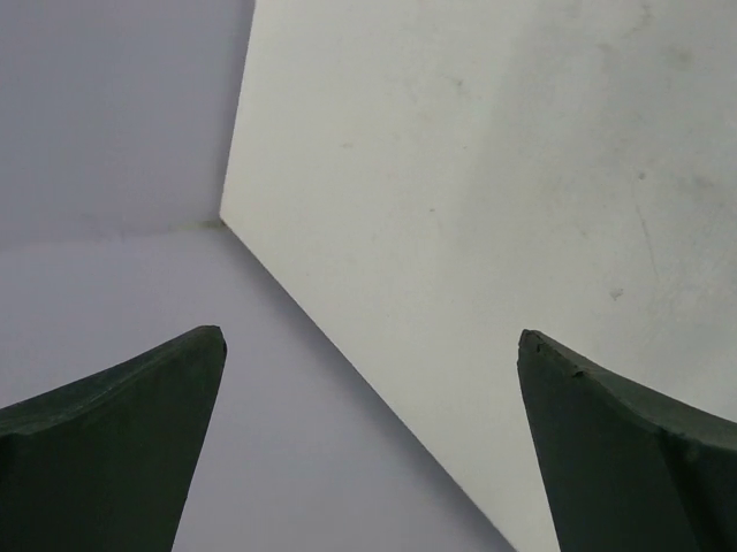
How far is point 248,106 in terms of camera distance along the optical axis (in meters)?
0.574

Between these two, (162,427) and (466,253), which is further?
(466,253)

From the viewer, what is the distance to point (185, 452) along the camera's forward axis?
12.4cm

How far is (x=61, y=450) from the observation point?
0.254ft

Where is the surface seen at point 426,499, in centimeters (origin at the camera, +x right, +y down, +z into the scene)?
(5.2, 20.0, 43.9)

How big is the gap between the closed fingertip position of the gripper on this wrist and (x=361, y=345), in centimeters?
34.8

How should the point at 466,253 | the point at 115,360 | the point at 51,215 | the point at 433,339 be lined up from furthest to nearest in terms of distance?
the point at 51,215 → the point at 115,360 → the point at 433,339 → the point at 466,253

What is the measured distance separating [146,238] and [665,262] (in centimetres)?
54.3

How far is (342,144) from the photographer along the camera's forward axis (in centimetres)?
46.6

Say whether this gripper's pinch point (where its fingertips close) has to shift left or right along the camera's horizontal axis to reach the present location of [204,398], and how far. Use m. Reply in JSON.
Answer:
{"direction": "left", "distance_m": 0.044}

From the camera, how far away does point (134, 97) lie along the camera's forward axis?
51.4 centimetres

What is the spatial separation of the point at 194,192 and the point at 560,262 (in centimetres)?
47.3

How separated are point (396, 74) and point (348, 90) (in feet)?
0.197

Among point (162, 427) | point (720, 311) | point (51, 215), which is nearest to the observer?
point (162, 427)

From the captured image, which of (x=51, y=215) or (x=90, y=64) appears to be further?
(x=51, y=215)

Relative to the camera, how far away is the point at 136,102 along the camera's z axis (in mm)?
518

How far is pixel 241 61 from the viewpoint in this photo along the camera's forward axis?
1.847ft

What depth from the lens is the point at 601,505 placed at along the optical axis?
0.291 feet

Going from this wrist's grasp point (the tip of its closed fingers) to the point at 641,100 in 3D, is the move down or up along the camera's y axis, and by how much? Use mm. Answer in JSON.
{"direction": "up", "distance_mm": 118}

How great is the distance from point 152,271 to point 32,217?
0.127 m

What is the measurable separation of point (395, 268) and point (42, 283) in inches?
13.70

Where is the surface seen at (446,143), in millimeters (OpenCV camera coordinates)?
(60, -101, 380)

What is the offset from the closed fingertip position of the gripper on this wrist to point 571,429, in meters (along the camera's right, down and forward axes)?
(0.043, 0.014, -0.046)

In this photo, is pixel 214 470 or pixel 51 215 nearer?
pixel 214 470

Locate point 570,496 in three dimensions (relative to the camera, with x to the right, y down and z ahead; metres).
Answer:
(0.043, 0.047, 0.104)

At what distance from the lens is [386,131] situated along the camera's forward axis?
1.390ft

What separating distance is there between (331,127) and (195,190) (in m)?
0.241
